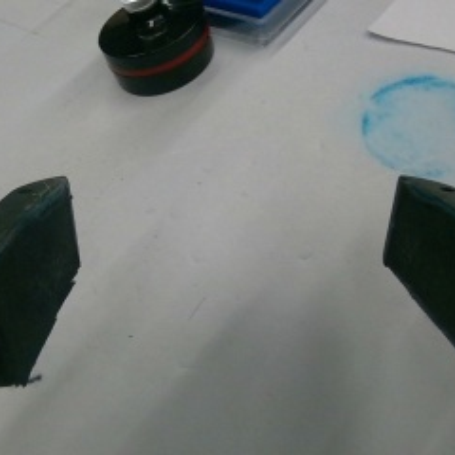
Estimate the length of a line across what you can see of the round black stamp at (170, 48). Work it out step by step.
Real size ≈ 5.2 cm
Endpoints: (101, 48), (213, 48)
Size in the image = 213 − 101 = 112 px
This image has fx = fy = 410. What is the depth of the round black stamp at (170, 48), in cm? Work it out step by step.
Depth = focal length × real size / size in the image = 410 × 5.2 / 112 = 19.0 cm
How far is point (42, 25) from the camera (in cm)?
26.7
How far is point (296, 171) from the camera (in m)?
0.152
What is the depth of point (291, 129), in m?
0.164
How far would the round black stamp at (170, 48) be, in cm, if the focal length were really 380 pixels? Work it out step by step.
Depth = focal length × real size / size in the image = 380 × 5.2 / 112 = 17.6 cm
